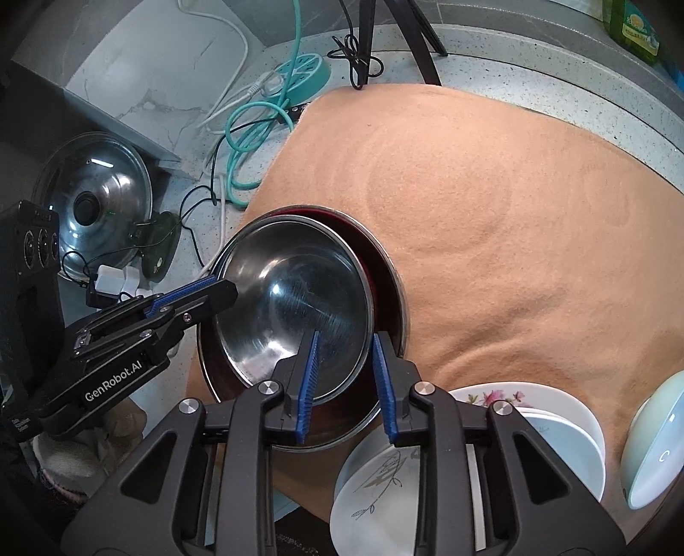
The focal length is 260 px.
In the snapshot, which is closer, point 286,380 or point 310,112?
point 286,380

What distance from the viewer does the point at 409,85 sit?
0.724 ft

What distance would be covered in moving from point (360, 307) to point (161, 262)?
15.48 inches

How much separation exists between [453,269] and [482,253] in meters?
0.024

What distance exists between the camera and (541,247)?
14.7 centimetres

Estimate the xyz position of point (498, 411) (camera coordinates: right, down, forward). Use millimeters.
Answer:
(48, 43, 62)

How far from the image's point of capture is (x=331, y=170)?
23.3cm

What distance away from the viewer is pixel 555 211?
0.146m

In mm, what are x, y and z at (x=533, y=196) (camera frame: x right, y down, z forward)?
(144, -56, 156)

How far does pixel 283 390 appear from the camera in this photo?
7.8cm

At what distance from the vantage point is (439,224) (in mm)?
182

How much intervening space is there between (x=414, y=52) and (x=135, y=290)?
0.537 meters

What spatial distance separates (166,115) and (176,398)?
0.450m

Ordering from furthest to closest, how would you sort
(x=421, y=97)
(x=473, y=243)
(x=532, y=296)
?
(x=421, y=97) > (x=473, y=243) > (x=532, y=296)

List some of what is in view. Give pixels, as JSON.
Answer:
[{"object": "pot lid", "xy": [98, 202]}, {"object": "pale bowl", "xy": [654, 448]}]

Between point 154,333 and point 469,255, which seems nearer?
point 154,333

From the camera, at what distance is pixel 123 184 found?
377mm

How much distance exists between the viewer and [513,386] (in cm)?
11.8
